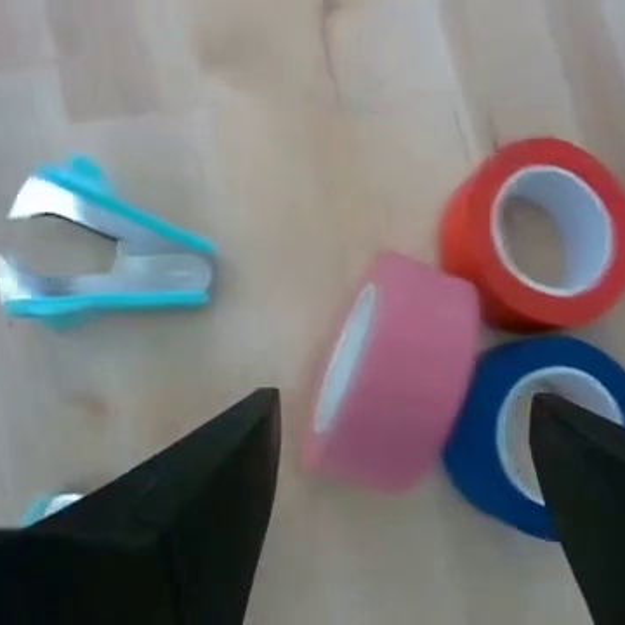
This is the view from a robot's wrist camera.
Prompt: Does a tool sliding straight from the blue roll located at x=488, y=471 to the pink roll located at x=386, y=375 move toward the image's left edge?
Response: yes

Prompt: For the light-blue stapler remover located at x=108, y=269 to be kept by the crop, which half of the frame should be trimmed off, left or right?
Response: right

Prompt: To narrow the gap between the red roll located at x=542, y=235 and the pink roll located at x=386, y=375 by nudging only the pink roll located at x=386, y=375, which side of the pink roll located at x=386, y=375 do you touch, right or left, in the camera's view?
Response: left

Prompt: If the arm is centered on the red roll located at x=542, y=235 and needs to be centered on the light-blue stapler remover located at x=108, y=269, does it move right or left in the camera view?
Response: left

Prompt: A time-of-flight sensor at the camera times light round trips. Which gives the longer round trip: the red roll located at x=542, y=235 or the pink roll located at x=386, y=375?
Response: the red roll

